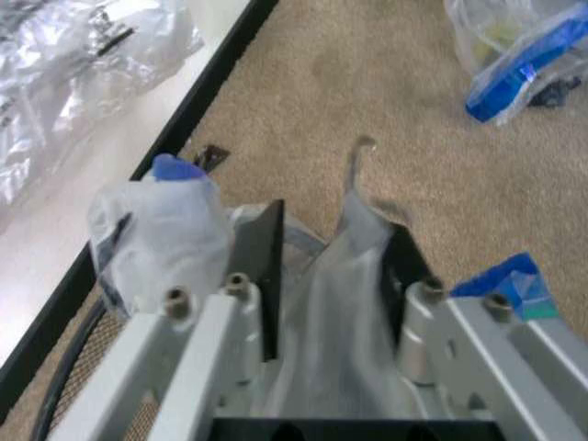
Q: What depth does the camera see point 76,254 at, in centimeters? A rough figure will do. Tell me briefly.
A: It's roughly 45 cm from the lens.
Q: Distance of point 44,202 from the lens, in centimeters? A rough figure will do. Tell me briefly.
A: Around 38 cm.
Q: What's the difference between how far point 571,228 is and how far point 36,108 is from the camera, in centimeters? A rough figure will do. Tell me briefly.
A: 14 cm, approximately.
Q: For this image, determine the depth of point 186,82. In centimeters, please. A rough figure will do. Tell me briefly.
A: Somewhere near 50 cm.
